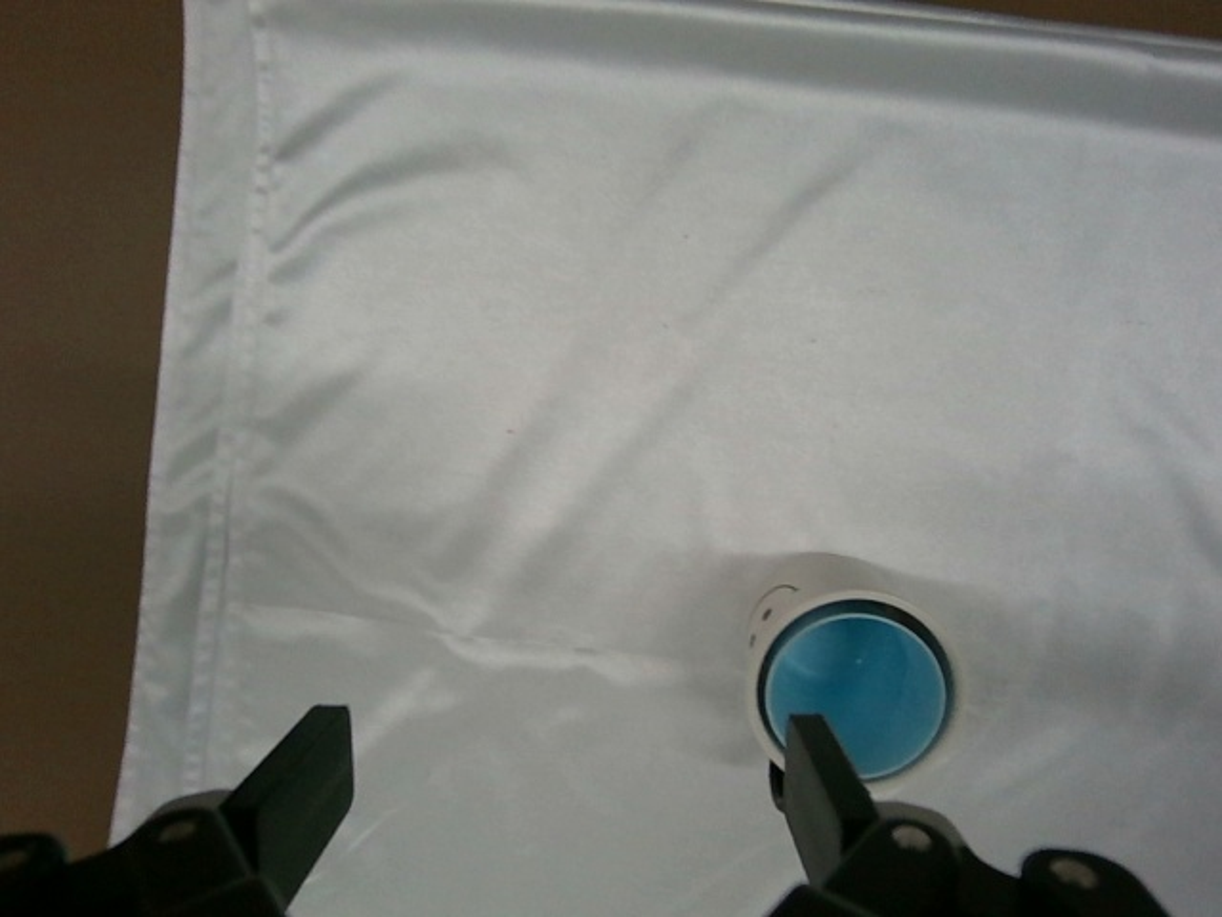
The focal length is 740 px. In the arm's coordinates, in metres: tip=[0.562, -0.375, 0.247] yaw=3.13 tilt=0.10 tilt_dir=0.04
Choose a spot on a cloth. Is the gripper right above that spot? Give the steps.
Cloth: pixel (579, 314)
Going straight down, the gripper lands at: (643, 536)
Gap right in the image ≈ -0.032 m
Gap up in the image ≈ 0.122 m
Image right, in the arm's axes = (cos(yaw), sin(yaw)) = (cos(3.13), sin(3.13)) = (-1.000, 0.012)
Image up, in the arm's axes = (-sin(yaw), cos(yaw)) = (-0.012, -1.000)
Move = gap right × image right + gap up × image up = -0.032 × (-1.000, 0.012) + 0.122 × (-0.012, -1.000) = (0.031, -0.122) m
New position = tip + move = (0.562, -0.375) + (0.031, -0.122) = (0.593, -0.497) m
Distance to move = √(0.031² + (-0.122)²) = 0.126 m
Lined up (within 0.02 m)? 0.126 ≥ 0.02, so no
